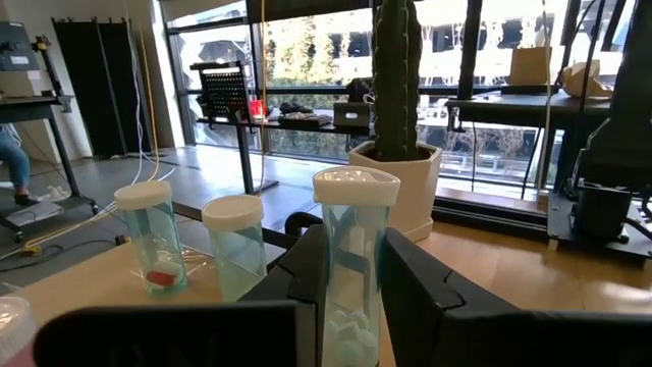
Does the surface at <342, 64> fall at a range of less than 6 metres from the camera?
yes

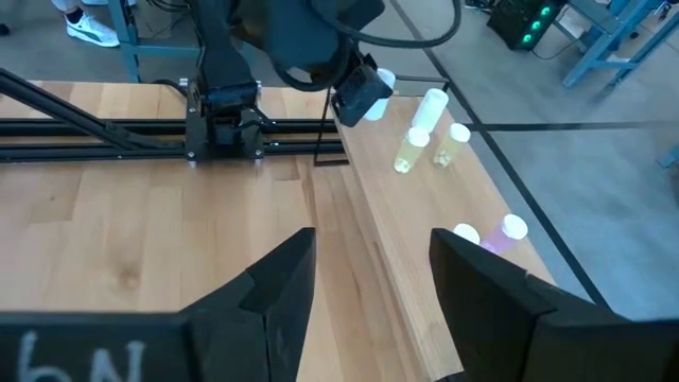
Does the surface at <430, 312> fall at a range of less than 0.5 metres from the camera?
yes

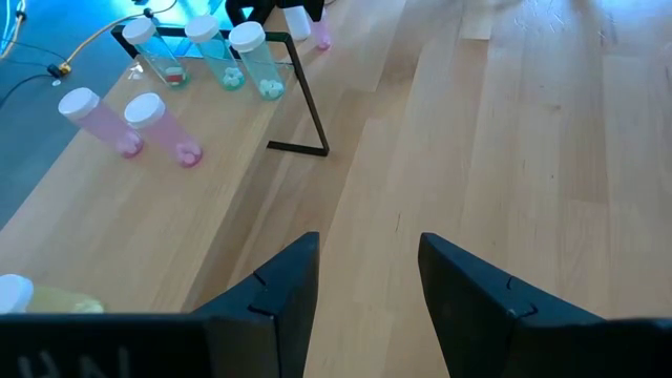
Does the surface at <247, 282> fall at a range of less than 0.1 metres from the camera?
yes

